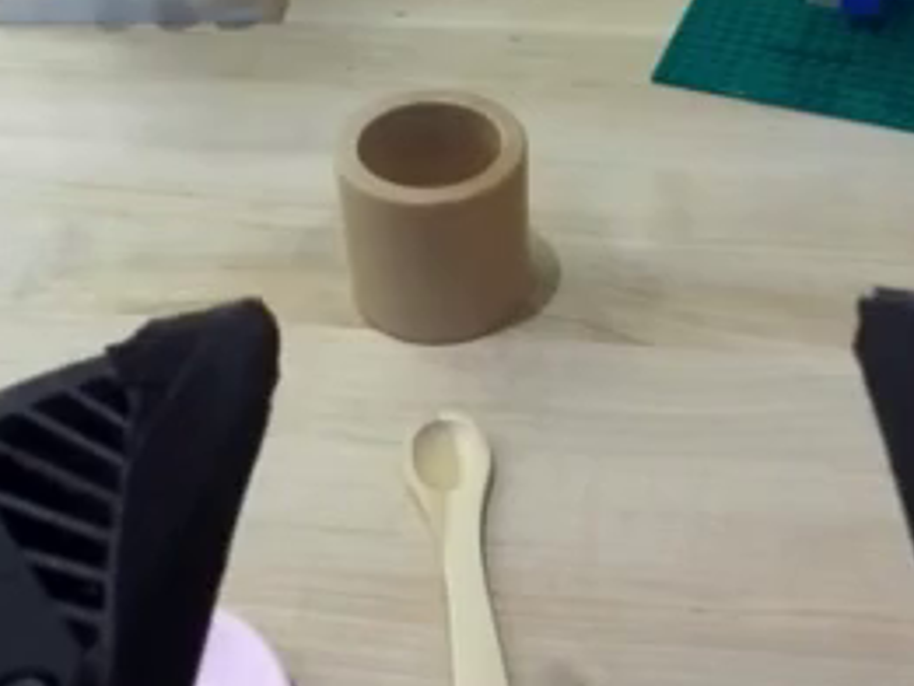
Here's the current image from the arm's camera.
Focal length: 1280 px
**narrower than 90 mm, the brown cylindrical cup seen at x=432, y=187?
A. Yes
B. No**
A

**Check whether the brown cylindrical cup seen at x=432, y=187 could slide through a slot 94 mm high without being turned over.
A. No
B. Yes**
B

